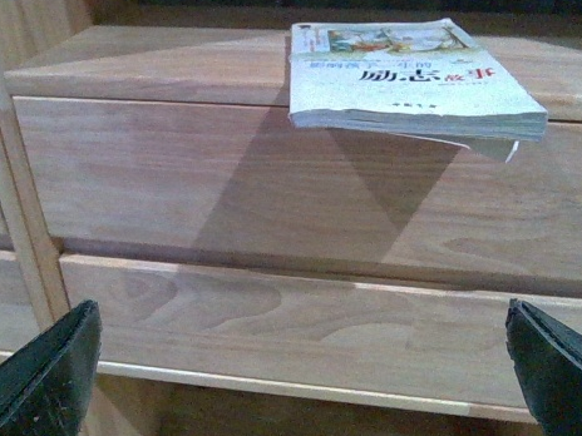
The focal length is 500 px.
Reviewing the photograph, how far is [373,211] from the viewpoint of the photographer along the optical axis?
0.39m

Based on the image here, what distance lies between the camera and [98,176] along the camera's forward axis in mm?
384

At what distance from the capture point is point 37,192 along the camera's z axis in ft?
1.31

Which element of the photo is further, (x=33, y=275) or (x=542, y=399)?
(x=33, y=275)

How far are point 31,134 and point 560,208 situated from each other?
0.40 metres

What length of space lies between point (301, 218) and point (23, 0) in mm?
290

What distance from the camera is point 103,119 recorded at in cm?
35.9

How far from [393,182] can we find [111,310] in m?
0.28

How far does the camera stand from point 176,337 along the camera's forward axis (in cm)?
47.6

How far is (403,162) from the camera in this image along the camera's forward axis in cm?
36.2

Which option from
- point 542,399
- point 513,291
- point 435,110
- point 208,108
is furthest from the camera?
point 513,291

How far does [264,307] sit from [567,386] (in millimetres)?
373

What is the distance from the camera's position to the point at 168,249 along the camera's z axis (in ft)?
1.39

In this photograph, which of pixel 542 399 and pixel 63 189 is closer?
pixel 542 399

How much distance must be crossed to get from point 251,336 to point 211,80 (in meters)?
0.24

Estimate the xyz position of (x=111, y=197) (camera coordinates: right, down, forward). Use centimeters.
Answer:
(-14.5, -1.7, 39.4)

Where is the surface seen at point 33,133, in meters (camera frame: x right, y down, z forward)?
(-0.197, -0.065, 0.368)

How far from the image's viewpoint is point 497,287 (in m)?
0.42

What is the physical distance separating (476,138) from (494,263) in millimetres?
151

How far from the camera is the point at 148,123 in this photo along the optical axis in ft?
1.18

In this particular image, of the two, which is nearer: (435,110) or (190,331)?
(435,110)

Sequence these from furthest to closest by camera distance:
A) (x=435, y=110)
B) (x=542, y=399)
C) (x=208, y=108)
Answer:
(x=208, y=108), (x=435, y=110), (x=542, y=399)

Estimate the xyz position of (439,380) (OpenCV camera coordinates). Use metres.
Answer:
(0.140, 0.154, 0.483)
